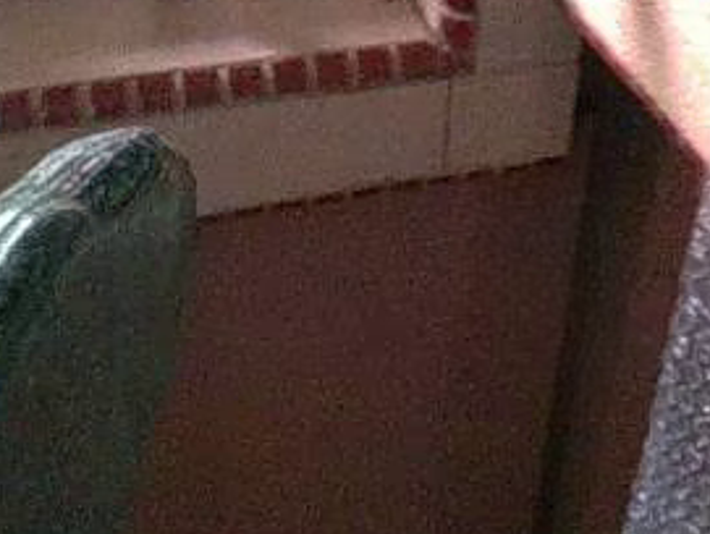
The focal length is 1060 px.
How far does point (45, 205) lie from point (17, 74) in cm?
39.9

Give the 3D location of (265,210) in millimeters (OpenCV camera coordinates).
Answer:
(-41, -28, 508)

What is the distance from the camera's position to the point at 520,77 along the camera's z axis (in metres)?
0.486

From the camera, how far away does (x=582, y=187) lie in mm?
599

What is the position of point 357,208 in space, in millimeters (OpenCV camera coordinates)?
(2, -33, 579)

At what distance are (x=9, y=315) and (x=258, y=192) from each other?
1.394 feet

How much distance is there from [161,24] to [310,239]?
155mm

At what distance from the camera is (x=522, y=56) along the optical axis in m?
0.478

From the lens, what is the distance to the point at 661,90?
37.6 cm

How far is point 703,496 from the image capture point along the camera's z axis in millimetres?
370

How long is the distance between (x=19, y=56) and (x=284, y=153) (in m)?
0.121

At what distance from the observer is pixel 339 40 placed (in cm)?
47.2

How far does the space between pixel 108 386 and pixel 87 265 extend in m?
0.011

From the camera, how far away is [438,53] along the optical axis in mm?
472

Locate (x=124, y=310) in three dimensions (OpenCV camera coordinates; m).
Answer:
(-0.018, 0.003, 0.086)

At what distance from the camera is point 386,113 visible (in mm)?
481

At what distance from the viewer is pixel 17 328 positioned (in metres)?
0.070
